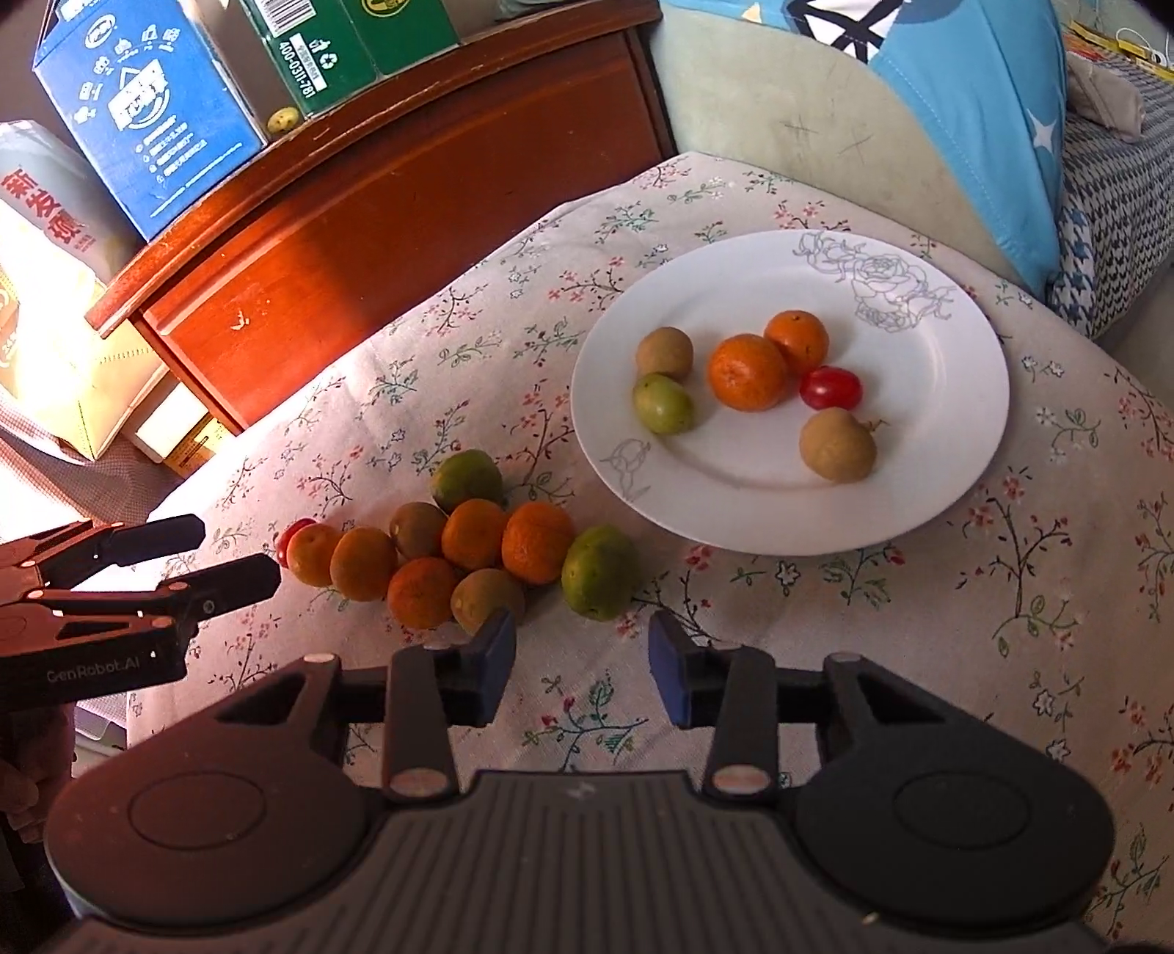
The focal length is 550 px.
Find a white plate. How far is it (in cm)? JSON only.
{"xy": [731, 485], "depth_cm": 20.5}
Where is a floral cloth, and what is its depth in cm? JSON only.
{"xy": [1029, 607], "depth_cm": 14.1}
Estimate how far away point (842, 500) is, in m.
0.181
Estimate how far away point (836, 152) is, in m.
0.267
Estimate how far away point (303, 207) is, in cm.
30.9
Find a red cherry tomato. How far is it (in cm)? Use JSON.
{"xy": [829, 385], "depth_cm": 20.0}
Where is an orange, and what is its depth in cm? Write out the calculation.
Pixel: (540, 531)
Opposite edges: (521, 580), (550, 504)
Apparent span = sqrt((550 - 521)**2 + (580 - 504)**2) = 81 px
Actual span ~ 3.1 cm
Distance = focal length * actual span / apparent span = 550 * 3.1 / 81 = 21.0 cm
